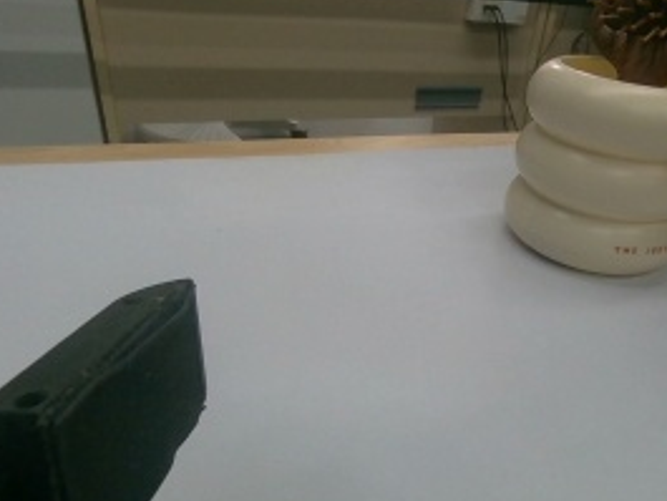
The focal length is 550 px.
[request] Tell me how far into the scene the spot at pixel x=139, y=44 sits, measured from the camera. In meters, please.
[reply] 1.31
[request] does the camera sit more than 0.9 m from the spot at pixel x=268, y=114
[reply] Yes
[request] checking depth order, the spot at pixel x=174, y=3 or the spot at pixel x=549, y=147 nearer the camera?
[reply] spot at pixel x=549, y=147
